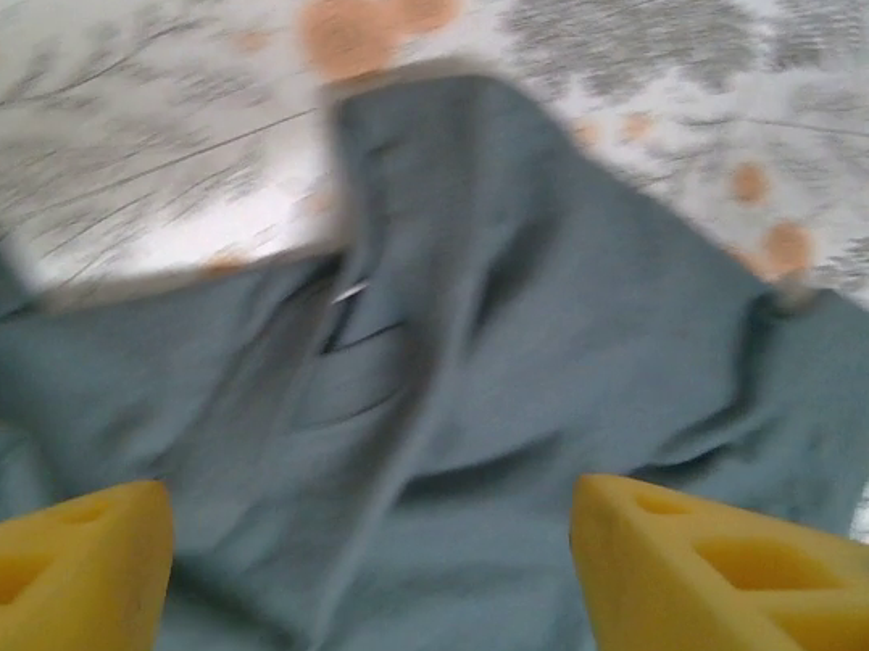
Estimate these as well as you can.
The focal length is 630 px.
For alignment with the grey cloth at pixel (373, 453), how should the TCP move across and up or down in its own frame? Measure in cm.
Right 0.4 cm / down 10.1 cm.
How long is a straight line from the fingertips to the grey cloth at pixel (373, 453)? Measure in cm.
16.2 cm.
